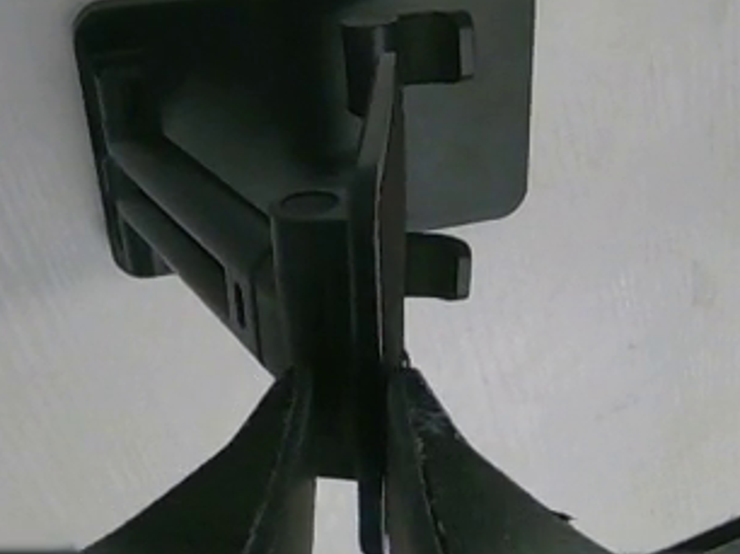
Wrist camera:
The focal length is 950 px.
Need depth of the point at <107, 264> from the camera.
247 mm
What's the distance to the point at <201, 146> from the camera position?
227 mm
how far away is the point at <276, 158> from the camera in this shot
233 mm
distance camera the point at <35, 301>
245 mm
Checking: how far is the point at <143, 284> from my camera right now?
252 mm
